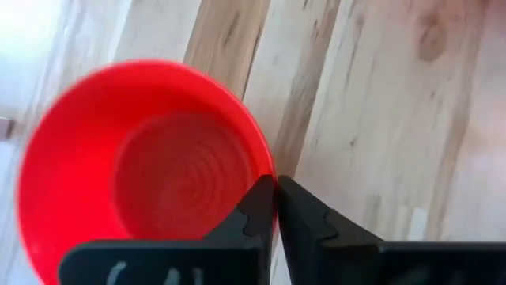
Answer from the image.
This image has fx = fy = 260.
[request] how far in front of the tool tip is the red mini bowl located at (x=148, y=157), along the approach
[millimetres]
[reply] 38
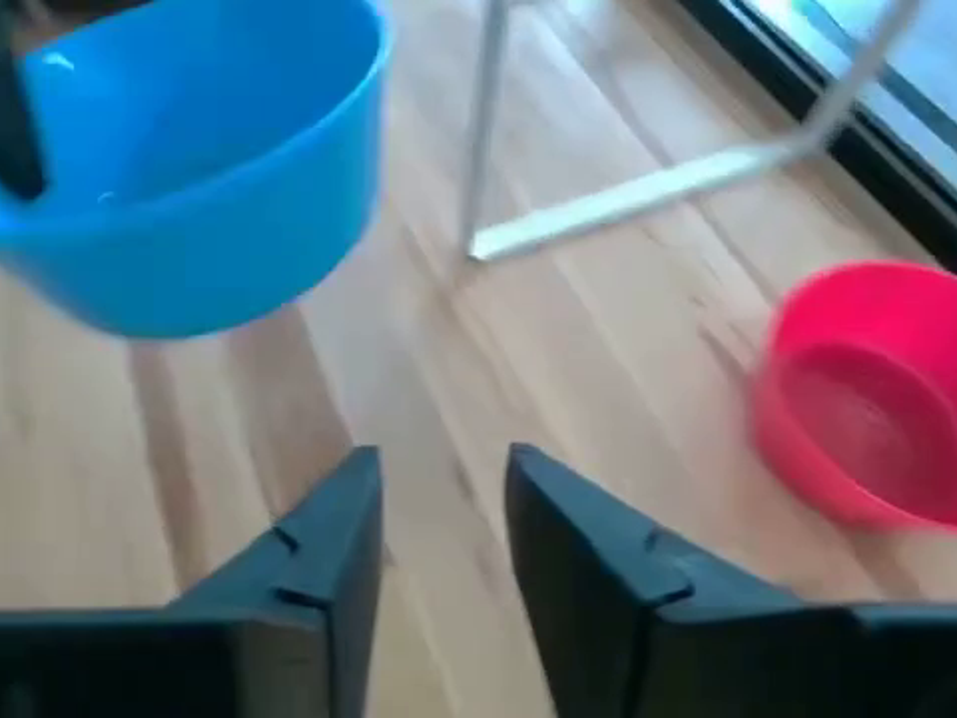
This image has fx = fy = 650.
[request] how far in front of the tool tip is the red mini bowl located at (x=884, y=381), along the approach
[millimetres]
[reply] 181
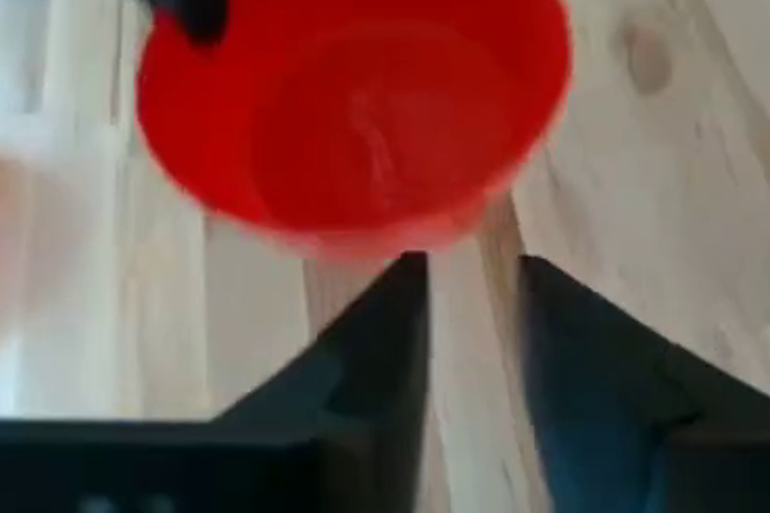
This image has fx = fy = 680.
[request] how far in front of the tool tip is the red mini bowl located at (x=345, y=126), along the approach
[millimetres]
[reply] 113
